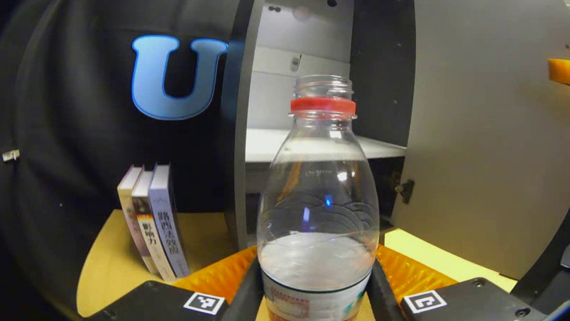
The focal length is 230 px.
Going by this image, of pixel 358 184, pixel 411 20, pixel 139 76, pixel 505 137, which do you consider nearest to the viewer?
pixel 358 184

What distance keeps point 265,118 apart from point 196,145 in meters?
0.27

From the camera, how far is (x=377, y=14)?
0.48 m

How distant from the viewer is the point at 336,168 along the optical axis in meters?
0.09

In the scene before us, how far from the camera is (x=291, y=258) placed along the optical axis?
0.303 ft

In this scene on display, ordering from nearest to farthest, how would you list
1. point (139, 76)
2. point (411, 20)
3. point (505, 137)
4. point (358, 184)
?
point (358, 184) → point (505, 137) → point (411, 20) → point (139, 76)

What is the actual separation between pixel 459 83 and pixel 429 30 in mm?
162

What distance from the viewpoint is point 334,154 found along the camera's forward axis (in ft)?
0.30

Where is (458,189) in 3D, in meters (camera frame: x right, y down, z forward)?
(0.318, 0.071, 0.331)

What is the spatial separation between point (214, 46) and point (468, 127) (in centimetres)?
74.5

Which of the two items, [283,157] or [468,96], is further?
[468,96]

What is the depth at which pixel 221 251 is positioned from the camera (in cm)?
55.1

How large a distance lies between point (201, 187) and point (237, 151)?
523mm

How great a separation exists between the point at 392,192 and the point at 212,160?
1.843 feet

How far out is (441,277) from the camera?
0.262ft

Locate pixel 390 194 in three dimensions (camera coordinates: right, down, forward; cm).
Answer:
(25.2, 10.1, 50.6)

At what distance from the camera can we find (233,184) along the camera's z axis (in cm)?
32.8

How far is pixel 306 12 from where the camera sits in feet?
1.78

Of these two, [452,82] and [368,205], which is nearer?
[368,205]

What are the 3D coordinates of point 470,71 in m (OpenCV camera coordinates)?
(0.331, -0.175, 0.277)

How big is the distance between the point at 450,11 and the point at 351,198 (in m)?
0.50

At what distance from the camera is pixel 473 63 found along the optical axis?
0.27 metres

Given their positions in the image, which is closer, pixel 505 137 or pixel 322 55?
pixel 505 137
